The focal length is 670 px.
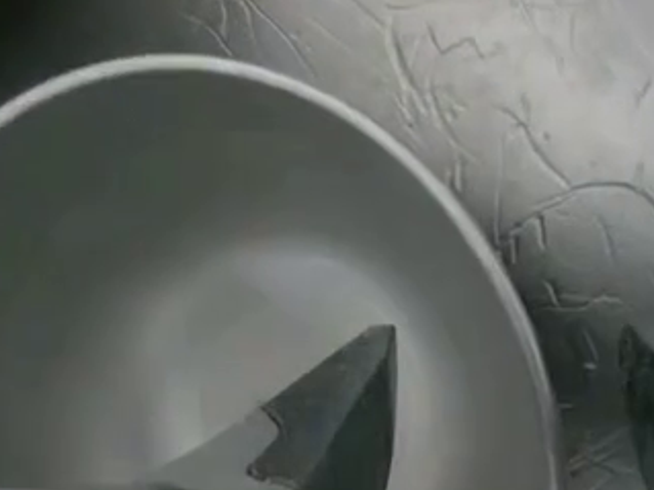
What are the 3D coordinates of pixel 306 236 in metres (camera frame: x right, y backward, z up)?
(-0.004, -0.166, 0.002)

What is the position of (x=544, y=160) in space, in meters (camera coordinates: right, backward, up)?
(0.055, -0.163, 0.021)

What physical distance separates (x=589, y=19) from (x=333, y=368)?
0.398ft

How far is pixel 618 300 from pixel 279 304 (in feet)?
0.279

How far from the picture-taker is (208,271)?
0.579 feet

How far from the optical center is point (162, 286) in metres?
0.178

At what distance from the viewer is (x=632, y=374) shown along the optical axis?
0.307 feet

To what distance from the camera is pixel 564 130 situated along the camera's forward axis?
0.161 m

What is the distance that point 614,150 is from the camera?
155mm

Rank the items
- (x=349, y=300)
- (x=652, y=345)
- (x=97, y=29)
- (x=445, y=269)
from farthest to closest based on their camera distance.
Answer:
1. (x=97, y=29)
2. (x=349, y=300)
3. (x=445, y=269)
4. (x=652, y=345)

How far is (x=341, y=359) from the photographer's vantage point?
9.0 cm

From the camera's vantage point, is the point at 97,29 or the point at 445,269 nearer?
the point at 445,269

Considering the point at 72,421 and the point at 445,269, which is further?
the point at 72,421

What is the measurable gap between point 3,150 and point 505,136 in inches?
4.42

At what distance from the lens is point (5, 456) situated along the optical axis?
0.169m

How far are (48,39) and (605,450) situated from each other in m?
0.208

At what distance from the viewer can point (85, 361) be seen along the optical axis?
0.586 ft

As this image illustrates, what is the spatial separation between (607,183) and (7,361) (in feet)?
0.491

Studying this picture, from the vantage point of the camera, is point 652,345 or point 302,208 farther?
point 302,208

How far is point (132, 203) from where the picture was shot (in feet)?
0.533

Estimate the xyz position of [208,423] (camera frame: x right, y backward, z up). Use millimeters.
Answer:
(-30, -180, -46)

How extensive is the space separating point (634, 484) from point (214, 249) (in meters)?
0.118

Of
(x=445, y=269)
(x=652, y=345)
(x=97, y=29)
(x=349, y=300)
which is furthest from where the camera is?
(x=97, y=29)
